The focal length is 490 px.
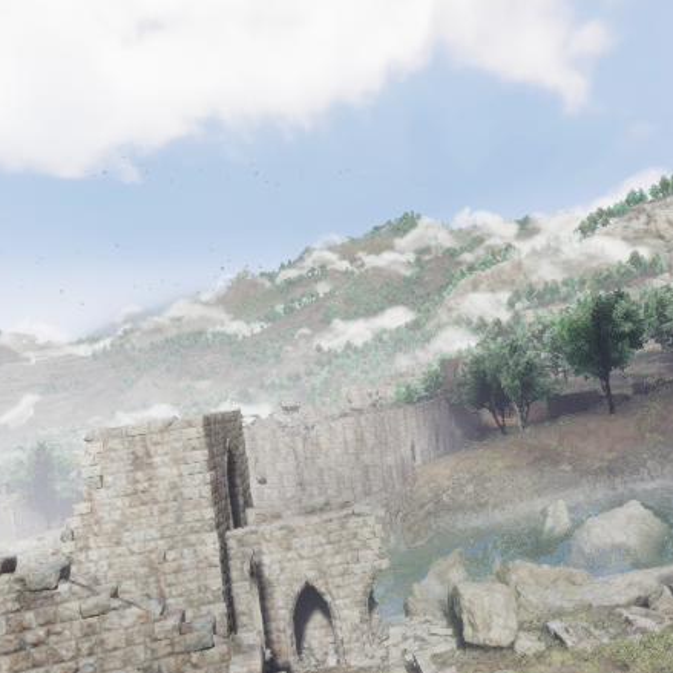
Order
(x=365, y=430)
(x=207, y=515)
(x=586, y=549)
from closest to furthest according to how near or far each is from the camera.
(x=207, y=515), (x=586, y=549), (x=365, y=430)

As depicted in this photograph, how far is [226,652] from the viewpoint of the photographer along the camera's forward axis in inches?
521

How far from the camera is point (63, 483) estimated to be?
75674 millimetres

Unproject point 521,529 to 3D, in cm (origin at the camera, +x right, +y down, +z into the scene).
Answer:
(1360, 1425, 3407)

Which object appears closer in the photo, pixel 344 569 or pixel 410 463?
pixel 344 569

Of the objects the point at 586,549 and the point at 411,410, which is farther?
the point at 411,410

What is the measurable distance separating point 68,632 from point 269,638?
795 centimetres

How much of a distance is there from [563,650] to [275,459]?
39286 millimetres

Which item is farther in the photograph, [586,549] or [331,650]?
[586,549]

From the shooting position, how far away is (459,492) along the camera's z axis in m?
42.7

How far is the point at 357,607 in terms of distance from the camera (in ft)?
60.1

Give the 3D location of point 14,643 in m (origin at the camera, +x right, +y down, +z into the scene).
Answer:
(-7.98, 7.76, 12.76)

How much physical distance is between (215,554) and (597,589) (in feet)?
48.4

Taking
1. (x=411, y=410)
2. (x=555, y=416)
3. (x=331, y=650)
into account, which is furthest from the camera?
(x=555, y=416)

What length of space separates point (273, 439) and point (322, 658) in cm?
3242

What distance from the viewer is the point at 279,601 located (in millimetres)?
18505

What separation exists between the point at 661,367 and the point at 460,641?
75615 millimetres

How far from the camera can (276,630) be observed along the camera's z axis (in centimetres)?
1838

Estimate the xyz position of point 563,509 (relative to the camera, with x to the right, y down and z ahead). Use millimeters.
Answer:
(16902, 13027, 34472)

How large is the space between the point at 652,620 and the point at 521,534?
19.8 metres

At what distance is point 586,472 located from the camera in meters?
40.5

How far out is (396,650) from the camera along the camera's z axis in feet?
55.9

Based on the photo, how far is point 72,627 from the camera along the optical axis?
12.9 metres
